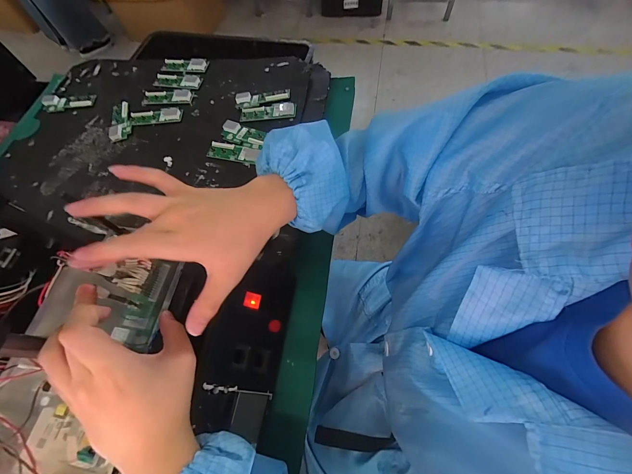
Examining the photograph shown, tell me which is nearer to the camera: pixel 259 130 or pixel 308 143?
pixel 308 143

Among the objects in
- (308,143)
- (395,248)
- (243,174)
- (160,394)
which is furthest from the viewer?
(395,248)

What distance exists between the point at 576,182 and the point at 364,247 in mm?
1026

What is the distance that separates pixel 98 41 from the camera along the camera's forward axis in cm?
204.9

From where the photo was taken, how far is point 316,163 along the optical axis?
27.2 centimetres

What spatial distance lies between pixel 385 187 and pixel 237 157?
26.8 centimetres

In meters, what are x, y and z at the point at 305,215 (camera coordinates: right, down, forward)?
(-0.010, -0.021, 0.276)

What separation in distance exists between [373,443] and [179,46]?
4.139 feet

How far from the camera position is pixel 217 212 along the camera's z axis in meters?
0.25

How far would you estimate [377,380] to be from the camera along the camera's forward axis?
0.49 metres

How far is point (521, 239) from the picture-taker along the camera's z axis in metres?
0.19

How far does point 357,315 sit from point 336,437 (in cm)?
20.1

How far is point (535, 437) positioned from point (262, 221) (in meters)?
0.23

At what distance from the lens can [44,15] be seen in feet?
5.97

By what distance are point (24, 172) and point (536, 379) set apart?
759mm

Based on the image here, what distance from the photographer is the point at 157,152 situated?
50.6 centimetres

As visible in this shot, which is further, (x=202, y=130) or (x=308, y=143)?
(x=202, y=130)

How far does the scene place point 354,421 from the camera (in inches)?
18.45

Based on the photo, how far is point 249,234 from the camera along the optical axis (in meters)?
0.26

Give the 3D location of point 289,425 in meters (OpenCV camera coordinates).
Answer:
(-0.030, 0.212, 0.324)

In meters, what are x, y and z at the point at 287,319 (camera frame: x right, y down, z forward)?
(-0.037, 0.106, 0.372)

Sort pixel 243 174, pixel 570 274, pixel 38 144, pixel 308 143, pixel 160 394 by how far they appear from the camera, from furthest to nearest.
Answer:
1. pixel 38 144
2. pixel 243 174
3. pixel 308 143
4. pixel 160 394
5. pixel 570 274

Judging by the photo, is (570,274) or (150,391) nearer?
(570,274)
